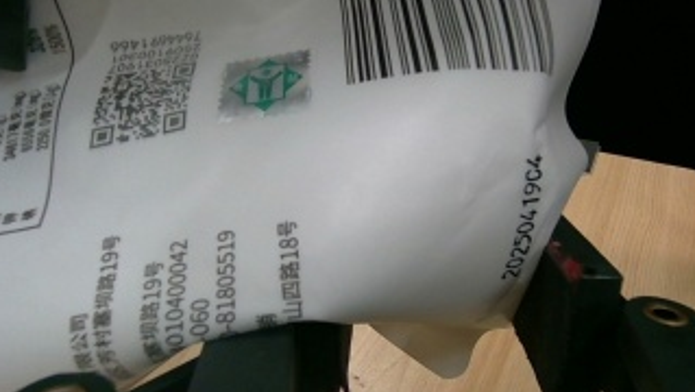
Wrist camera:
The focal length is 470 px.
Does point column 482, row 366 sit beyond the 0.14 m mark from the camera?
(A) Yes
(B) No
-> A
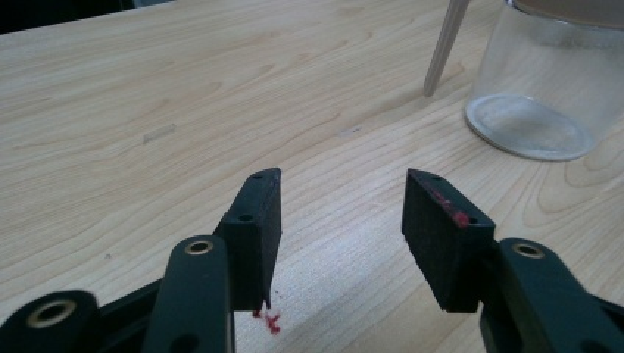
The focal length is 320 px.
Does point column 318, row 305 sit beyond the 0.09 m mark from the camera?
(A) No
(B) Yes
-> B
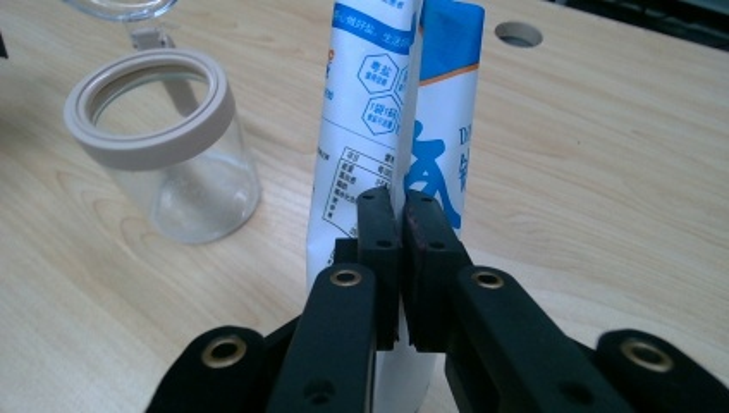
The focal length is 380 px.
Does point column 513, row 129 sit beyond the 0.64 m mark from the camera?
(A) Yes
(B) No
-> B
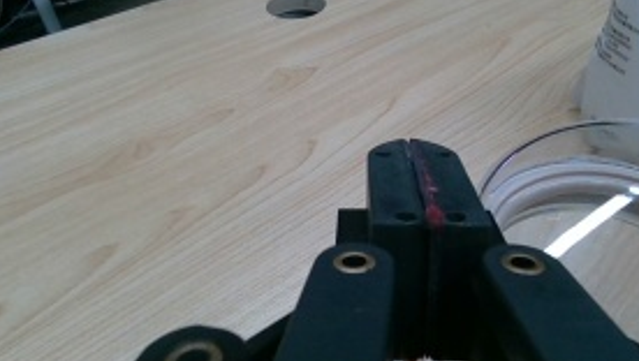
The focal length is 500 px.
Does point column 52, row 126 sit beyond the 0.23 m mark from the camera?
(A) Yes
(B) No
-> A
